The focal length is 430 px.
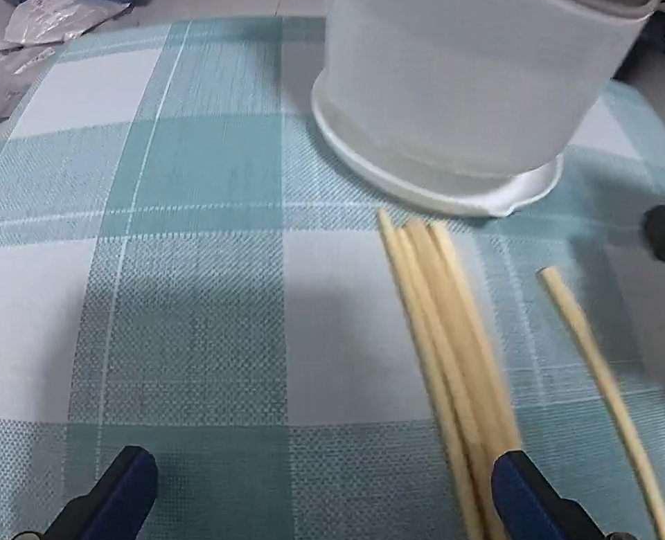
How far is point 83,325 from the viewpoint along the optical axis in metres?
0.127

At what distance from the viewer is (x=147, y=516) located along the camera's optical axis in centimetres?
9.0

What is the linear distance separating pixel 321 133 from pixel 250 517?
155 millimetres

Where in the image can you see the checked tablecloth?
(197,311)

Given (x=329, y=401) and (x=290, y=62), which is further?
(x=290, y=62)

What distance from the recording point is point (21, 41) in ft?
2.466

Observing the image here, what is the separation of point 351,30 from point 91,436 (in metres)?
0.151

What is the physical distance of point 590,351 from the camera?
0.465 feet

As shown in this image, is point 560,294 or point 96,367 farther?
point 560,294

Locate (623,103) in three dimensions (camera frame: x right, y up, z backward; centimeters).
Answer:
(21.8, 13.7, -25.3)

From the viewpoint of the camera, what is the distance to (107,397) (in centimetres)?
11.6

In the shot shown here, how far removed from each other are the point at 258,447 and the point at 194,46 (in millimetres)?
223

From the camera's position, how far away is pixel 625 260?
17.0cm

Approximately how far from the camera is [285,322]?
0.446 ft

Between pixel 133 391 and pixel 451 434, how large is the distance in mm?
99

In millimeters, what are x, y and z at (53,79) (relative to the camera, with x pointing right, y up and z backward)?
(-165, 124, -201)

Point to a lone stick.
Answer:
(606, 394)

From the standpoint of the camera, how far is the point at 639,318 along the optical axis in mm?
154

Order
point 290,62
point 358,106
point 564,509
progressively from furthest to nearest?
point 290,62
point 358,106
point 564,509
